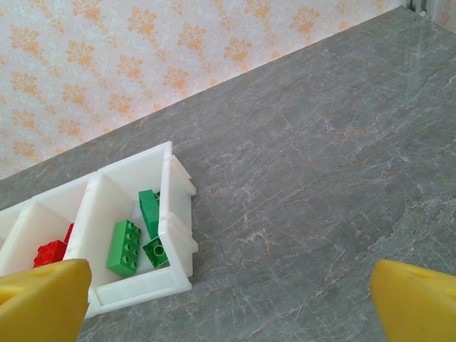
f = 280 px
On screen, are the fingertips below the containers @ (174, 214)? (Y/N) Y.
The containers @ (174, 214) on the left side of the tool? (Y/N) Y
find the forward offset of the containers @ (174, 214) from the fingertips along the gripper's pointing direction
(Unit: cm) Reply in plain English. About 19.0 cm along the axis.
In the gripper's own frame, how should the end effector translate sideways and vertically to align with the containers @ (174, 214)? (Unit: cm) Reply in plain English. You'd move 6.3 cm to the left and 11.0 cm down.
